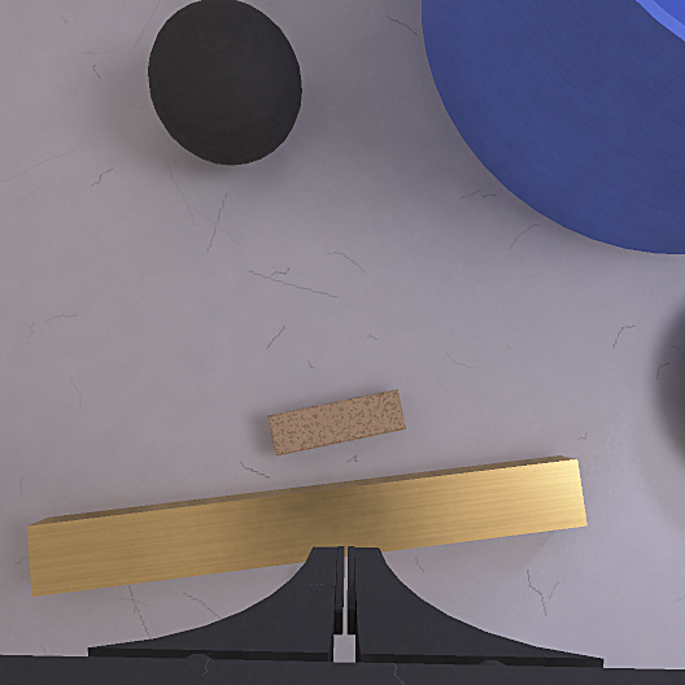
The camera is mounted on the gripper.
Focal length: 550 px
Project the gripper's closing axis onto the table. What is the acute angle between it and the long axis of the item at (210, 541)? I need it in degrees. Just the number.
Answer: 7
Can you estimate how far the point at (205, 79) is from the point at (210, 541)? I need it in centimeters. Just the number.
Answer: 16.3
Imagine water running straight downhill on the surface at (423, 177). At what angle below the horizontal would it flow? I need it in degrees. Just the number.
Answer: 0
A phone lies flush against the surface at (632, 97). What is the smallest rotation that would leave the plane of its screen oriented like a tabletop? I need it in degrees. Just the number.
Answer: 90
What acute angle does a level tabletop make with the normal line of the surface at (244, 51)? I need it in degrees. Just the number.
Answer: 67
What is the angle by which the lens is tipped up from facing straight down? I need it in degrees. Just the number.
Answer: 6
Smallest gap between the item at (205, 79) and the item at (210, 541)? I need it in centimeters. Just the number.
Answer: 12.8
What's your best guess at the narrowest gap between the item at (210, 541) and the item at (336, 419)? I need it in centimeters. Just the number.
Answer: 1.4
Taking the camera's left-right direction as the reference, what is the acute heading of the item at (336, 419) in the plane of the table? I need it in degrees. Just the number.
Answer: 11
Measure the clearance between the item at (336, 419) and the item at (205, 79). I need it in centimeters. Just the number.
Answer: 9.8
